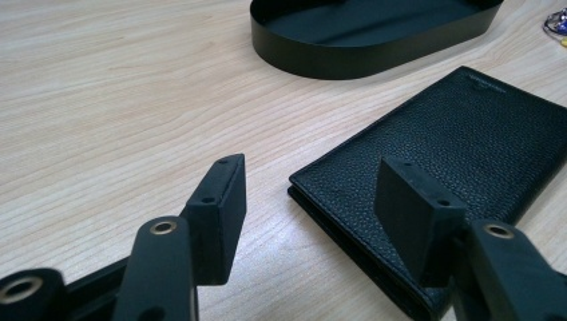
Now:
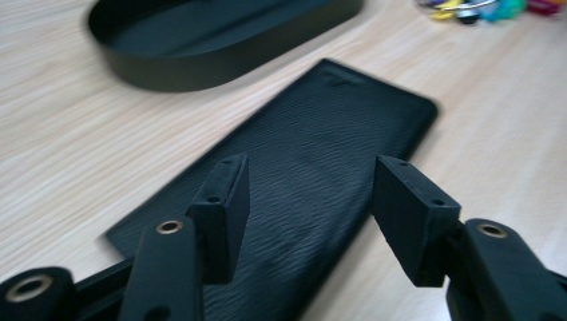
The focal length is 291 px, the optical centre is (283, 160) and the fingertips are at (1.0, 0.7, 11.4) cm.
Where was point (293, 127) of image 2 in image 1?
[442, 120]
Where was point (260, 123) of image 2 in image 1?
[407, 113]
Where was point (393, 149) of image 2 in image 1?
[545, 152]
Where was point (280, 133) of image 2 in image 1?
[430, 123]
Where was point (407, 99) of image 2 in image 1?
[555, 110]
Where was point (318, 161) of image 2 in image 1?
[468, 155]
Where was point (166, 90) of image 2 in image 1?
[310, 75]
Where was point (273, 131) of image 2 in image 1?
[423, 121]
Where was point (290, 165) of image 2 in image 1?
[440, 154]
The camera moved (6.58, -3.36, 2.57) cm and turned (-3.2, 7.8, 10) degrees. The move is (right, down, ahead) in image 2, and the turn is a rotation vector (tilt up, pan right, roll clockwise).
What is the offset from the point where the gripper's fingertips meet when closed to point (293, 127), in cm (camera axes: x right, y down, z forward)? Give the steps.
Same point in image 1: (442, 120)
Lens distortion: small
Corrected for the turn = (442, 120) rotated by (3.2, -7.8, -10) degrees = (385, 84)
Disparity in x = 385 - 293 = 92 px
Pixels from centre = 385 - 283 = 102 px
Depth = (focal length × move right - pixels from centre × move ahead) / disparity = (291 × 6.58 - 102 × 2.57) / 92 = (1914.78 - 262.14) / 92 = 1652.64 / 92 = 18.0 cm
Right of the camera = (x - centre x) × depth / focal length = (293 - 283) × 18.0 / 291 = 0.6 cm
Down from the camera = (y - centre y) × depth / focal length = (127 - 160) × 18.0 / 291 = -2.0 cm
Offset = (right, down, depth) - fingertips = (0.6, -2.0, 18.0) - (1.0, 0.7, 11.4) = (-0.4, -2.7, 6.6) cm
If I closed now, would that point be between the fingertips? no
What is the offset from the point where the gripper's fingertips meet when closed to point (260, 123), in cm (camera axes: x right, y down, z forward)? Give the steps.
Same point in image 1: (407, 113)
Lens distortion: small
Corrected for the turn = (407, 113) rotated by (3.2, -7.8, -10) degrees = (353, 82)
Disparity in x = 353 - 260 = 93 px
Pixels from centre = 353 - 283 = 70 px
Depth = (focal length × move right - pixels from centre × move ahead) / disparity = (291 × 6.58 - 70 × 2.57) / 93 = (1914.78 - 179.9) / 93 = 1734.88 / 93 = 18.7 cm
Right of the camera = (x - centre x) × depth / focal length = (260 - 283) × 18.7 / 291 = -1.5 cm
Down from the camera = (y - centre y) × depth / focal length = (123 - 160) × 18.7 / 291 = -2.4 cm
Offset = (right, down, depth) - fingertips = (-1.5, -2.4, 18.7) - (1.0, 0.7, 11.4) = (-2.5, -3.1, 7.3) cm
If I closed now, would that point be between the fingertips? no
